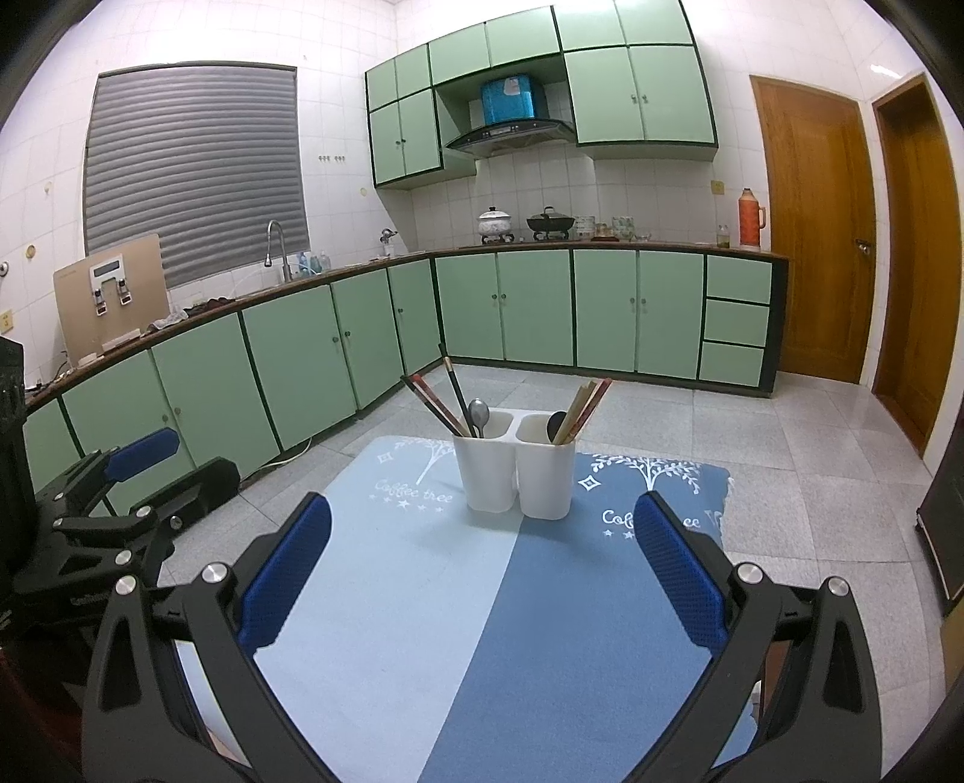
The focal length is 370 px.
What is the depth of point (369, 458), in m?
0.624
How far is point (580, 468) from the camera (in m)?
0.543
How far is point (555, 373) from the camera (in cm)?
222.2
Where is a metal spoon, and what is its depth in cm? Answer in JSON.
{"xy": [476, 409], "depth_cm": 48.5}
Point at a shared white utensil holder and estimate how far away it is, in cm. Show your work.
Location: (517, 458)
Edges: (457, 459), (574, 467)
Apparent span = √((574 - 457)² + (467 - 459)²) = 117 px
Real span ≈ 14.2 cm
Depth = focal length · real span / apparent span = 370 · 14.2 / 117 = 44.9 cm
